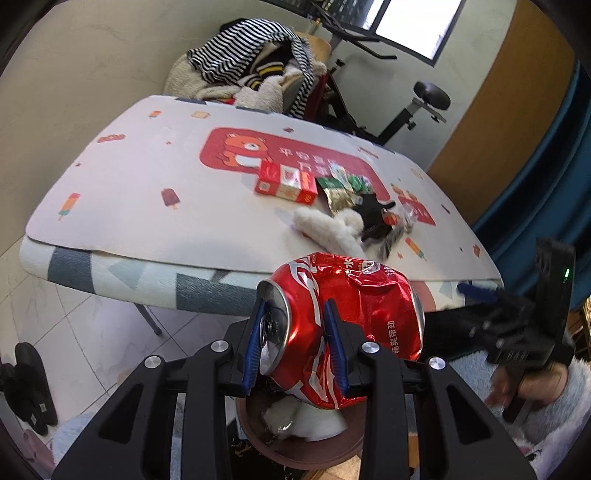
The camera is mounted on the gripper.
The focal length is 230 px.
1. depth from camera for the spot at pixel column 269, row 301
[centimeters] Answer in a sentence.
The distance between the lens and the spot at pixel column 269, row 301 is 11.0 cm.
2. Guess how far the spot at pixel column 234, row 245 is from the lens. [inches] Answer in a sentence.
From the lens, the spot at pixel column 234, row 245 is about 9.8 in away.
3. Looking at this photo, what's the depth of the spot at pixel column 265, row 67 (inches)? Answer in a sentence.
The z-distance from the camera to the spot at pixel column 265, row 67 is 26.1 in.
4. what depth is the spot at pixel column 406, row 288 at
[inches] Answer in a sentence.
In this image, the depth of the spot at pixel column 406, row 288 is roughly 4.7 in.
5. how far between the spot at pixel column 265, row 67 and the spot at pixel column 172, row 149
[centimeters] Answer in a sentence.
The real-world distance between the spot at pixel column 265, row 67 and the spot at pixel column 172, row 149 is approximately 62.1 cm.
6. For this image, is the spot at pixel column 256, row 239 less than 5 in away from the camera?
no
